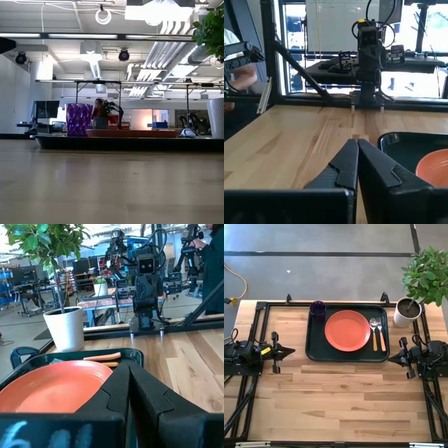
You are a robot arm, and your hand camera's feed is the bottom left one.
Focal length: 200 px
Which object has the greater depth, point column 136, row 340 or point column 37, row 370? point column 136, row 340
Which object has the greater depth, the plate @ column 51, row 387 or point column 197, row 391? the plate @ column 51, row 387
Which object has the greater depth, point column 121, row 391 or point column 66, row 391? point column 66, row 391
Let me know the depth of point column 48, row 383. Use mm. 497 millimeters
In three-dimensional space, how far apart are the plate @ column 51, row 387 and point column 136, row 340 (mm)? 359 millimeters
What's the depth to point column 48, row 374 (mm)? 513 millimeters
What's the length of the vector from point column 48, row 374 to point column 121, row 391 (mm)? 478 millimeters
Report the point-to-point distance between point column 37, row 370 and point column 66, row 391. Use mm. 105 millimeters
